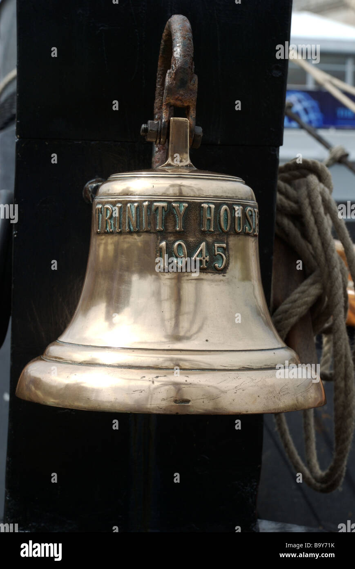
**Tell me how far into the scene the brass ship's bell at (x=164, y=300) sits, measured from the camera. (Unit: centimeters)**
~113 cm

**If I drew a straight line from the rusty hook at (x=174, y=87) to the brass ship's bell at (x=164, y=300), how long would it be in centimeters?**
~21 cm

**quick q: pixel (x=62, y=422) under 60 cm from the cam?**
no

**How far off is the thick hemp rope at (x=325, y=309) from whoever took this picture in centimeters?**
~147 cm

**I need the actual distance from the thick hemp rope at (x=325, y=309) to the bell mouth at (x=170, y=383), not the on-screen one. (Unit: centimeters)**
~47 cm

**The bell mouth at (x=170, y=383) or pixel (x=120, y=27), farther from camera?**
pixel (x=120, y=27)

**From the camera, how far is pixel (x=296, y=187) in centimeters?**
~149 cm

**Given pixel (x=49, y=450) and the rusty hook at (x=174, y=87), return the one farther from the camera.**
pixel (x=49, y=450)

